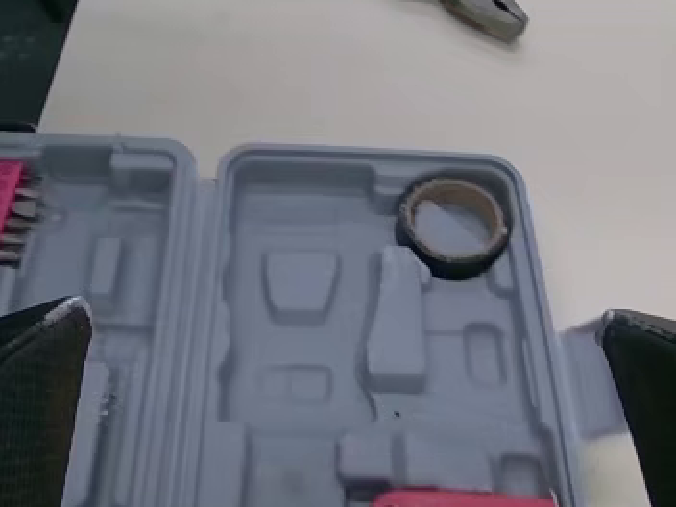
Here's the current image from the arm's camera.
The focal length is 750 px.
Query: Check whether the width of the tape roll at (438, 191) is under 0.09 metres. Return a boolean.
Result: true
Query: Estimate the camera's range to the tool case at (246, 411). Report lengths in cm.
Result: around 25.0 centimetres
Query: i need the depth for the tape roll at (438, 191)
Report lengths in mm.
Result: around 290 millimetres
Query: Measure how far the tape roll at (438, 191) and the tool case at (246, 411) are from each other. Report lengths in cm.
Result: around 11.4 centimetres
